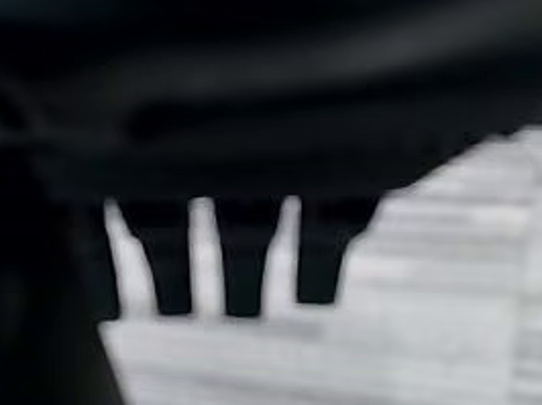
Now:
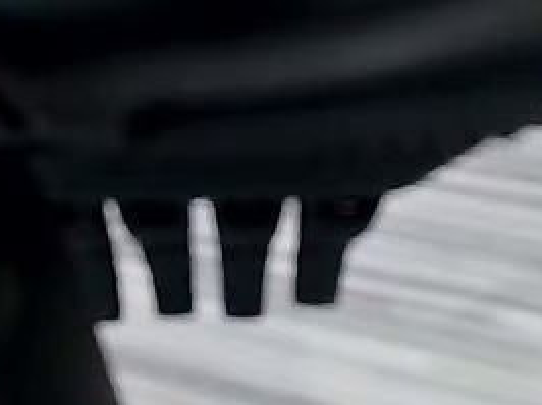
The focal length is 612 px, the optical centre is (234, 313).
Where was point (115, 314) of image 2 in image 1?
on the gripper
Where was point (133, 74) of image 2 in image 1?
on the gripper
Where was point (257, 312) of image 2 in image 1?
on the gripper
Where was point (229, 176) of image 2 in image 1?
on the gripper
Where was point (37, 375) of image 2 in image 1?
on the gripper
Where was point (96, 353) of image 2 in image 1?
on the gripper
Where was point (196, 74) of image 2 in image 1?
on the gripper
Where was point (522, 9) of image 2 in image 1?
on the gripper
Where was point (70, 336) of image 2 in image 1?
on the gripper
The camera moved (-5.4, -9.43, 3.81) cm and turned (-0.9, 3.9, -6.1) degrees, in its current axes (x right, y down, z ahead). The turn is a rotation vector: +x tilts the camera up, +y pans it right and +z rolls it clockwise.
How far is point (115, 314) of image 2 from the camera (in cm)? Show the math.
Same point in image 1: it moves with the camera, so can't triangulate
Depth ≈ 14.9 cm
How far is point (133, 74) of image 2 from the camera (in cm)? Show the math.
Same point in image 1: it moves with the camera, so can't triangulate
Depth ≈ 5.0 cm
